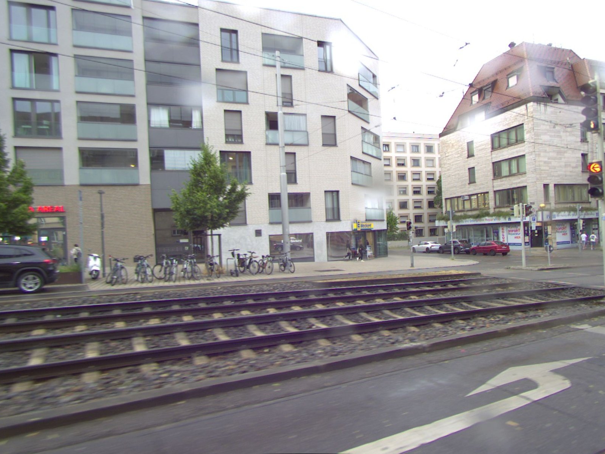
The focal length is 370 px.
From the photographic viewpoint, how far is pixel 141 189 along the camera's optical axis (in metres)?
25.1

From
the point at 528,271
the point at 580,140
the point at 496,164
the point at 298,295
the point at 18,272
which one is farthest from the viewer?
the point at 496,164

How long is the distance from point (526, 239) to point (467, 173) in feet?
35.6

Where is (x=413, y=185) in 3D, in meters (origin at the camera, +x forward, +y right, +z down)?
(76.00, 22.71, -8.10)

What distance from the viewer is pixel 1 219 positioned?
16.6 meters

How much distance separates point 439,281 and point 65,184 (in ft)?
74.9

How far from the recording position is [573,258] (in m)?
20.3

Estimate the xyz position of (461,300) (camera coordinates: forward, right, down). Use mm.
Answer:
(9619, 4156, 1853)

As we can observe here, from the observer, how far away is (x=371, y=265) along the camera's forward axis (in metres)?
22.0

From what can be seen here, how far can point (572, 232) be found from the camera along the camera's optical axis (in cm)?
3860

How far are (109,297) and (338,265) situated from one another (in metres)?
14.6

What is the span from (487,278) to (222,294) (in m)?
10.4

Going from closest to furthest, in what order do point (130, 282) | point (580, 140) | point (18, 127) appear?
point (130, 282), point (18, 127), point (580, 140)

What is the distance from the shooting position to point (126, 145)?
24.9 metres

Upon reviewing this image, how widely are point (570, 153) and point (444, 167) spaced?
560 inches

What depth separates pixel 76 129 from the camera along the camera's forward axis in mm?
24003

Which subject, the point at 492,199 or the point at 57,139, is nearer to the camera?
the point at 57,139

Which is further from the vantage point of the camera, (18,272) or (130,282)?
(130,282)

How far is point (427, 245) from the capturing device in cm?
4540

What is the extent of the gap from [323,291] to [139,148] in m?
19.2

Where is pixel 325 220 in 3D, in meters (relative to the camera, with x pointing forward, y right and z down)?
(29.25, 1.84, -0.49)

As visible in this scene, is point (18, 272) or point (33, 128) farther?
point (33, 128)

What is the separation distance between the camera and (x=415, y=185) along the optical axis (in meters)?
76.1
